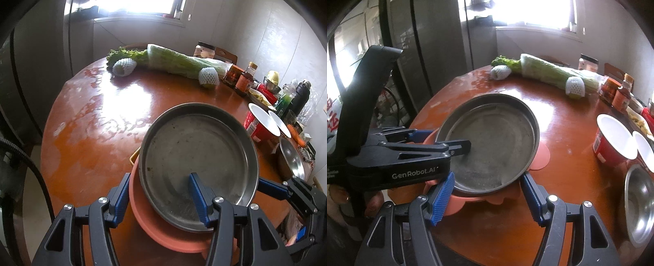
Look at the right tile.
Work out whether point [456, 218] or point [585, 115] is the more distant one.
Point [585, 115]
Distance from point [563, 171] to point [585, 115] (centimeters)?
20 centimetres
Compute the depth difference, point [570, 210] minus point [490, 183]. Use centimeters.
-7 centimetres
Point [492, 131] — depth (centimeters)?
17 centimetres
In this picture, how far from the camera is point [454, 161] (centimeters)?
16 centimetres
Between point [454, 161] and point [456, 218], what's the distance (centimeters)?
8 centimetres
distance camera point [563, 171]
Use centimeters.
16 centimetres
